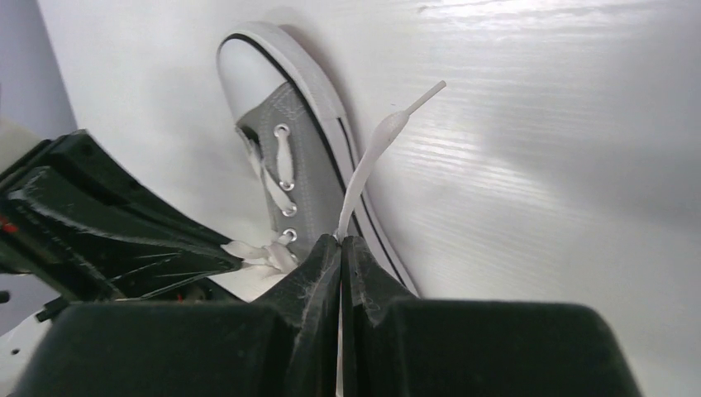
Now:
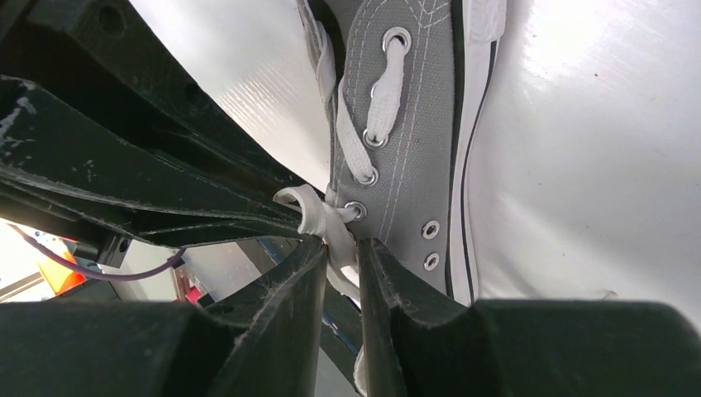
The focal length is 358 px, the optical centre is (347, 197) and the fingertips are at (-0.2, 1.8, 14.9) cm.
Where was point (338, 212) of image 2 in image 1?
[277, 242]
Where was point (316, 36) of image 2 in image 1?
[248, 144]
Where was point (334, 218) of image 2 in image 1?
[276, 248]
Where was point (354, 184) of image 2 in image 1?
[284, 218]
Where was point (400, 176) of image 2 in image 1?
[309, 203]
